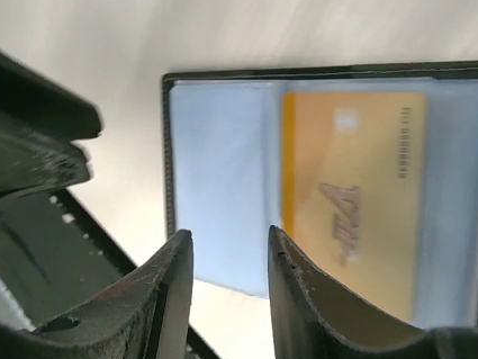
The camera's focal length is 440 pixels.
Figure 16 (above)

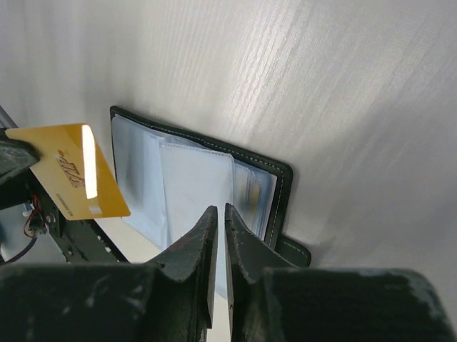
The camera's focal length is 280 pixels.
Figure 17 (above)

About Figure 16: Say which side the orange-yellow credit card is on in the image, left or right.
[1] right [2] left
1
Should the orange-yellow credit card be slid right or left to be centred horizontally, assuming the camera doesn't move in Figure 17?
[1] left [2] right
2
